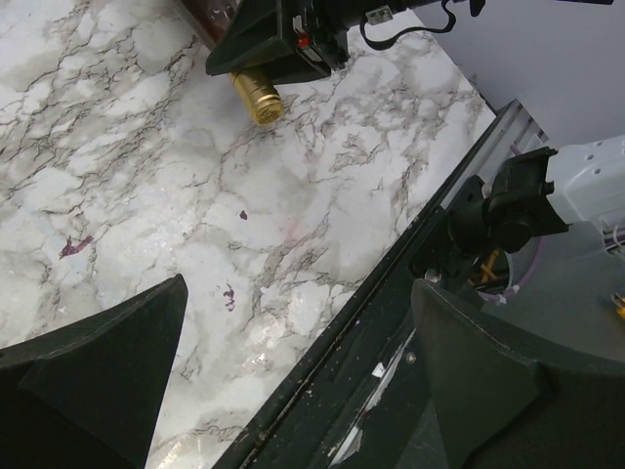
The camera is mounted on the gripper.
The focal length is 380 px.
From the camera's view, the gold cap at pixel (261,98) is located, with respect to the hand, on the left.
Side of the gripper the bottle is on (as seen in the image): left
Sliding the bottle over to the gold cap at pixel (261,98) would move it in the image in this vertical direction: down.
